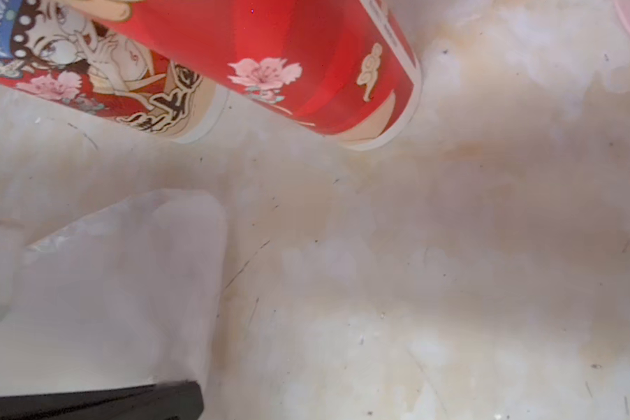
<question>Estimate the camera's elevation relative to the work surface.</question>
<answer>~205 mm</answer>
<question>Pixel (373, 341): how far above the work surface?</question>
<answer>~0 mm</answer>
